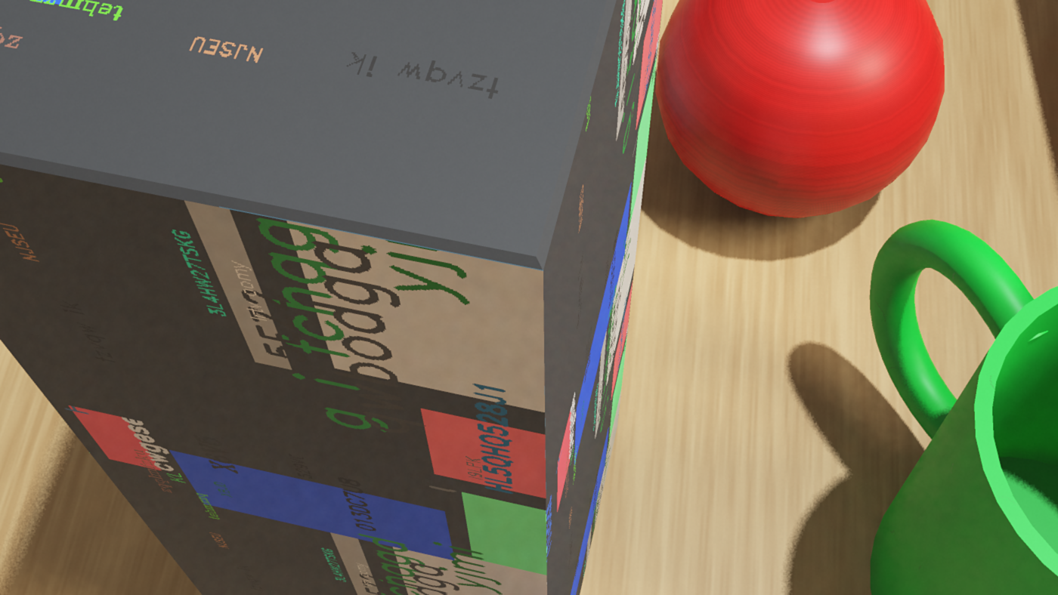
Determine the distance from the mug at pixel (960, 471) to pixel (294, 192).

approximately 15.8 centimetres

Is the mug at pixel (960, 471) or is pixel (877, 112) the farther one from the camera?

pixel (877, 112)

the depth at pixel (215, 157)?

approximately 11.7 centimetres

